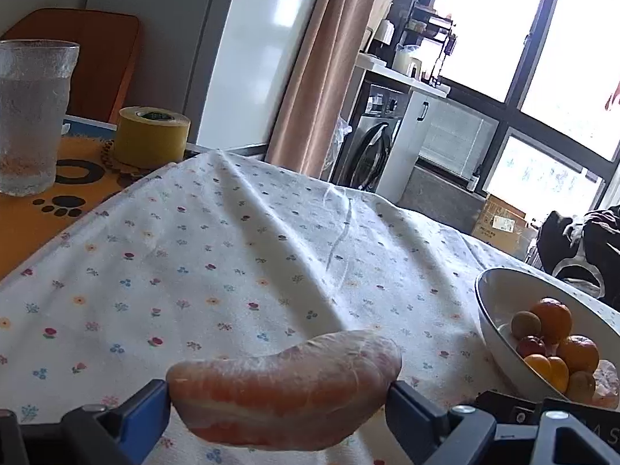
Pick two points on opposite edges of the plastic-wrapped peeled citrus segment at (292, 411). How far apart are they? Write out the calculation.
Real size: about 3.2 cm
Opposite edges: (280, 351), (300, 451)
Size in pixels = sqrt((300 - 280)^2 + (451 - 351)^2) = 102 px
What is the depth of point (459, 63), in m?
2.452
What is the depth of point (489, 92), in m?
2.413
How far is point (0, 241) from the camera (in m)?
0.251
